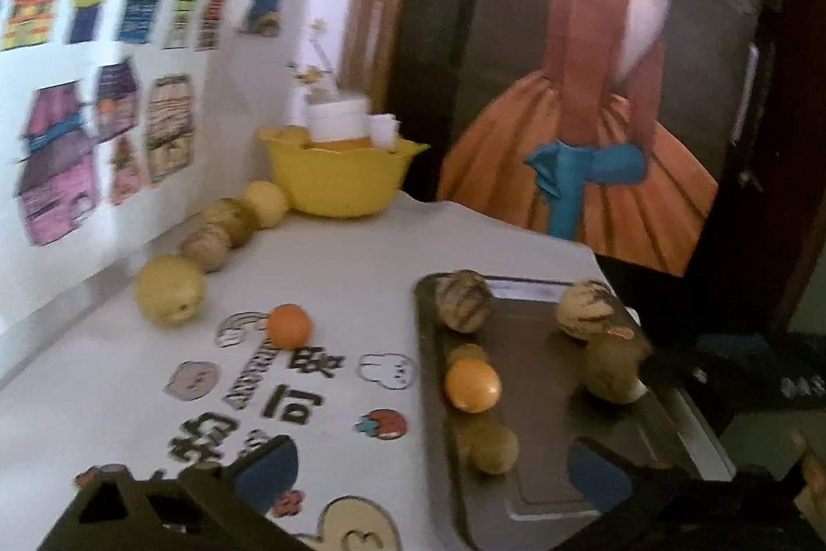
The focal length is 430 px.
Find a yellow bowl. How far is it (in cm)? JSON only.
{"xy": [323, 182], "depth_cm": 47.0}
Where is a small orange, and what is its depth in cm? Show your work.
Position in the image: (287, 324)
Endpoints: (289, 304), (289, 349)
Span in pixels = 349 - 304 = 45 px
Physical span ≈ 3.1 cm
Depth = focal length × physical span / span in pixels = 430 × 3.1 / 45 = 29.6 cm
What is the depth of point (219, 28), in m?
0.32
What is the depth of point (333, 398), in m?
0.26
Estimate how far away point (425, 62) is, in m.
0.72
